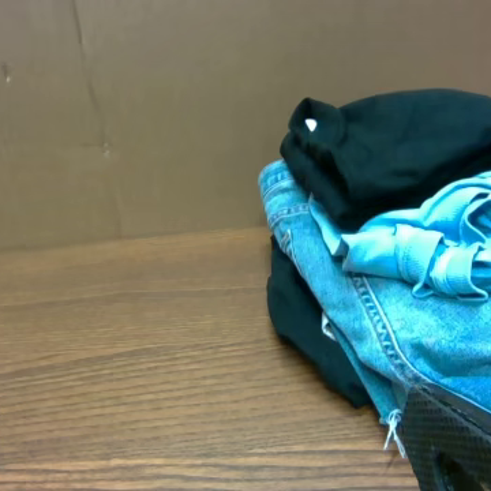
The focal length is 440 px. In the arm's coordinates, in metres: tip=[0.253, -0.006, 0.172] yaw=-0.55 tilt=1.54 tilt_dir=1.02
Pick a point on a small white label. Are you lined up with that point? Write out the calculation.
Small white label: pixel (313, 123)
Spot straight below the gripper: below the picture
Error right in the picture ≈ 0.113 m
Error up in the picture ≈ 0.388 m
Picture right, in the arm's axes = (cos(yaw), sin(yaw)) = (cos(-0.55), sin(-0.55)) = (0.853, -0.523)
Picture up, in the arm's axes = (-sin(yaw), cos(yaw)) = (0.523, 0.853)
Move = error right * picture right + error up * picture up = 0.113 * (0.853, -0.523) + 0.388 * (0.523, 0.853) = (0.299, 0.272) m
Target = tip + move = (0.253, -0.006) + (0.299, 0.272) = (0.552, 0.266) m
Distance to move = sqrt(0.299^2 + 0.272^2) = 0.404 m
Lined up (within 0.02 m)? 0.404 >= 0.02, so no
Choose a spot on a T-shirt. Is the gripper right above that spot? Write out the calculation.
T-shirt: pixel (446, 137)
Spot straight below the gripper: below the picture
Error right in the picture ≈ 0.193 m
Error up in the picture ≈ 0.279 m
Picture right, in the arm's axes = (cos(yaw), sin(yaw)) = (cos(-0.55), sin(-0.55)) = (0.853, -0.523)
Picture up, in the arm's axes = (-sin(yaw), cos(yaw)) = (0.523, 0.853)
Move = error right * picture right + error up * picture up = 0.193 * (0.853, -0.523) + 0.279 * (0.523, 0.853) = (0.311, 0.137) m
Target = tip + move = (0.253, -0.006) + (0.311, 0.137) = (0.564, 0.131) m
Distance to move = sqrt(0.311^2 + 0.137^2) = 0.340 m
Lined up (within 0.02 m)? 0.340 >= 0.02, so no
